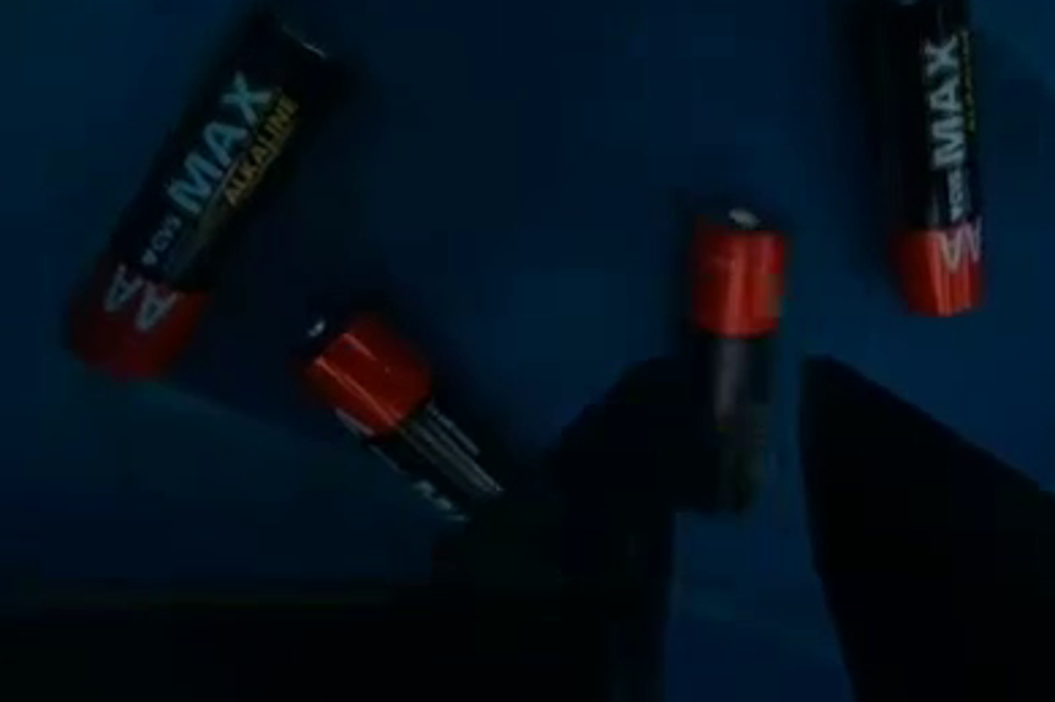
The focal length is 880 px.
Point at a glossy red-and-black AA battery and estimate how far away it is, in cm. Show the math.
Position in the image: (367, 375)
Edges: (369, 445), (433, 386)
Apparent span = sqrt((433 - 369)^2 + (445 - 386)^2) = 87 px
True span: about 1.2 cm
Distance from the camera = focal length * true span / apparent span = 880 * 1.2 / 87 = 12.1 cm
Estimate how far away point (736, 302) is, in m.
0.131
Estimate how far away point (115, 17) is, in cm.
10.6
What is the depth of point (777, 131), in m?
0.133
